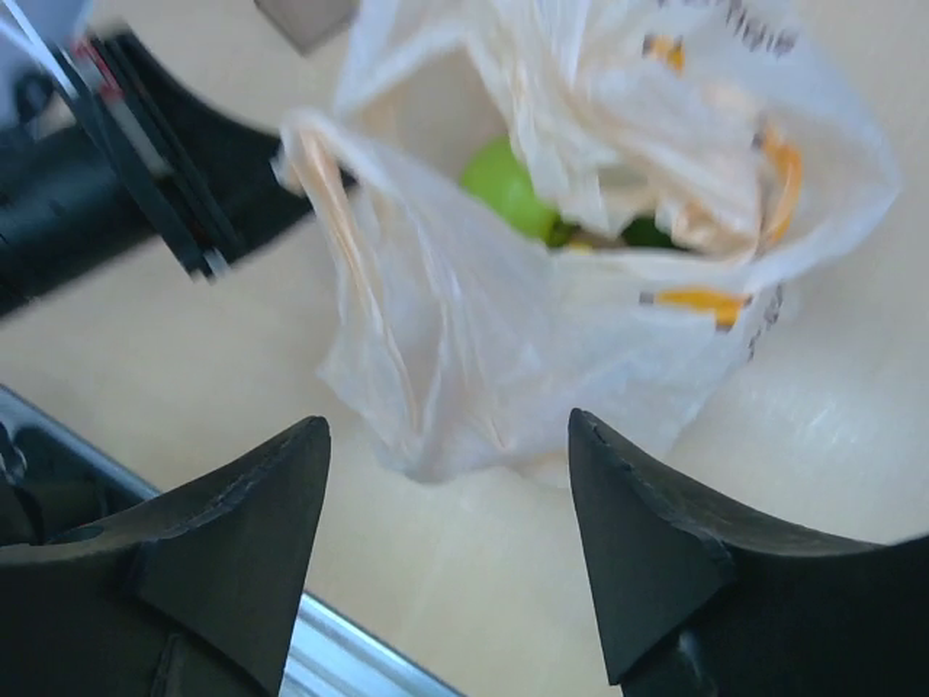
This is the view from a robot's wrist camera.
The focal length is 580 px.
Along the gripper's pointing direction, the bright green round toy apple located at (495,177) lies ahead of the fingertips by 9 in.
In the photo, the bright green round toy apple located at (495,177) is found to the right of the gripper.
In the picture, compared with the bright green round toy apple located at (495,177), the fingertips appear lower.
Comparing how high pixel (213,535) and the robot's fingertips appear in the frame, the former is lower.
